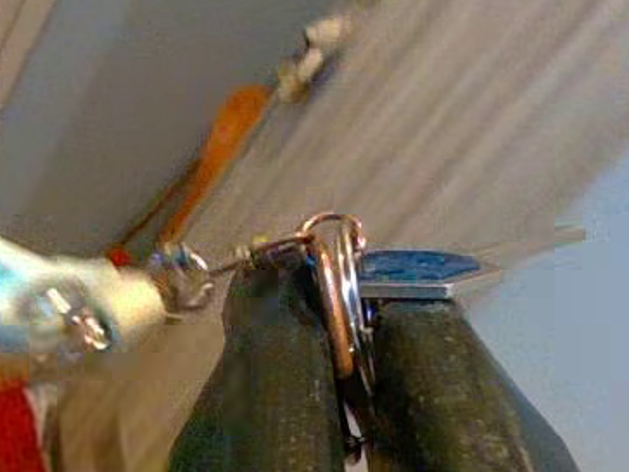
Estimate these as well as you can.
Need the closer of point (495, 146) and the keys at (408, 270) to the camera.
That's the keys at (408, 270).

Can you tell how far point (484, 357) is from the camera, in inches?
Estimated at 2.9 inches.

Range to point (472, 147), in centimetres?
I'd estimate 62.2 centimetres.

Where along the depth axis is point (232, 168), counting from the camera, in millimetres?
915 millimetres or so.

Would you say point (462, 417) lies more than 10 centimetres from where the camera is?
nope

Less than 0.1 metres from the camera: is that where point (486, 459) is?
yep

